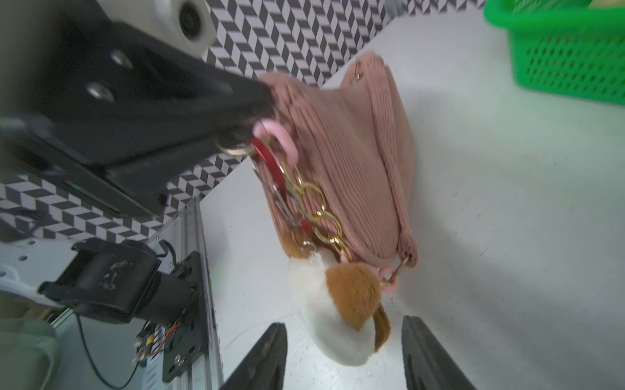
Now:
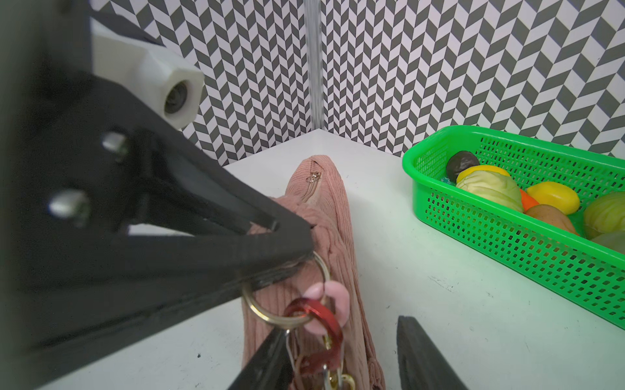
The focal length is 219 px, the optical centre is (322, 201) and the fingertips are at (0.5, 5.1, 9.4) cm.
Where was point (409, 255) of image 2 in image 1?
[495, 137]
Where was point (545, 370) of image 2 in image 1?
out of view
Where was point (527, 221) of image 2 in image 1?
out of view
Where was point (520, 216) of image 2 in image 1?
out of view
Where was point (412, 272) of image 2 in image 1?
[496, 155]
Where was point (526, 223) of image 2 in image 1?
out of view
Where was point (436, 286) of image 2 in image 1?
[529, 167]
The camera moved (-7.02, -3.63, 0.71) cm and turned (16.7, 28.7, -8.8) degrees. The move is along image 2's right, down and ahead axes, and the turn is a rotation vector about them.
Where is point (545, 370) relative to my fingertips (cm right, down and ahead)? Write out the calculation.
Same point in image 1: out of view, so can't triangulate
Depth by eye ≈ 21.1 cm
Right of the camera ≈ 21.6 cm
Down from the camera ≈ 15.4 cm
Offset = (right, down, depth) - fingertips = (21.6, 15.4, 21.1) - (0.5, 5.1, 9.4) = (21.1, 10.3, 11.7) cm
Between the fingers? no
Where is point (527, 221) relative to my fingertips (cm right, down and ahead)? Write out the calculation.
Same point in image 1: out of view, so can't triangulate
Depth by eye ≈ 23.7 cm
Right of the camera ≈ 22.2 cm
Down from the camera ≈ 2.0 cm
Offset = (right, down, depth) - fingertips = (22.2, 2.0, 23.7) - (0.5, 5.1, 9.4) = (21.7, -3.1, 14.3) cm
Between the fingers? no
